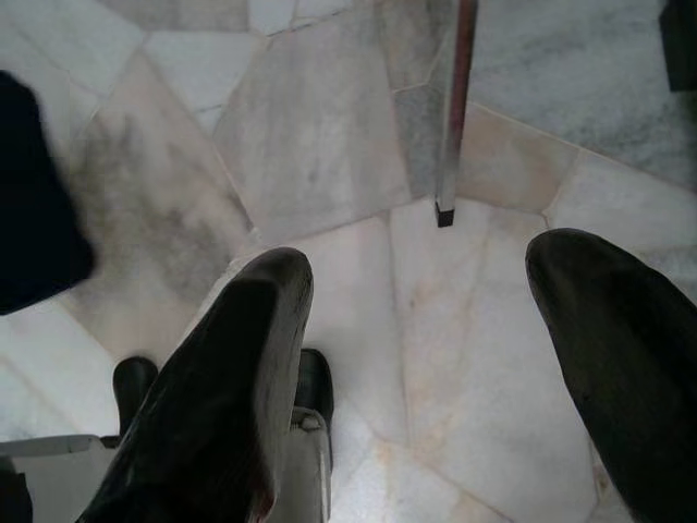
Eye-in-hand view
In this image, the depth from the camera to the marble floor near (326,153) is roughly 66.3 cm.
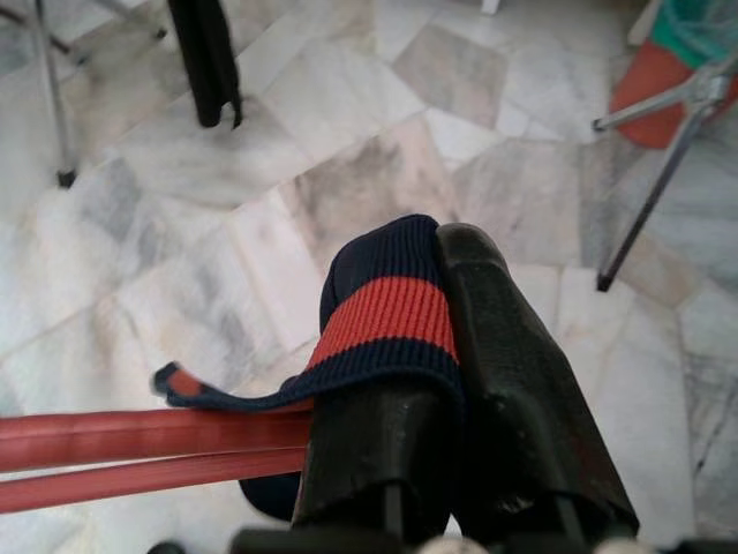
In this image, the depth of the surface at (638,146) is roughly 106.9 cm.
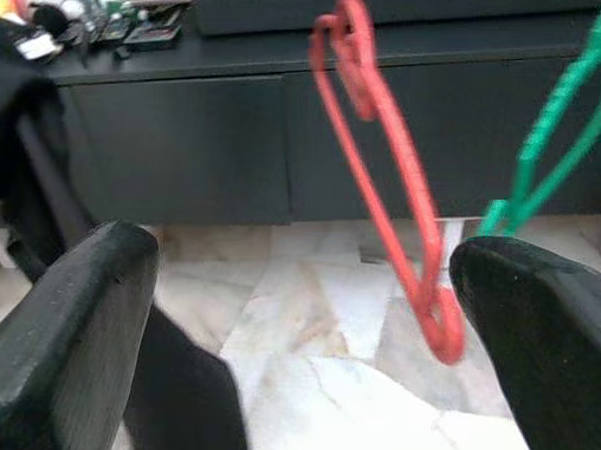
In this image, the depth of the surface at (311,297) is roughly 110.7 cm.
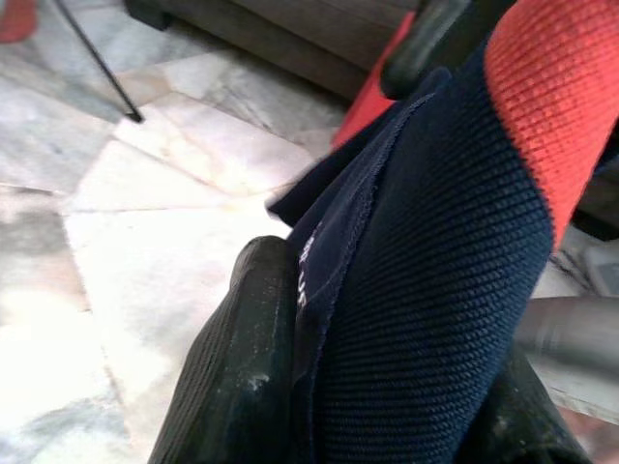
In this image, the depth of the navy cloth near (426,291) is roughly 5.5 cm.
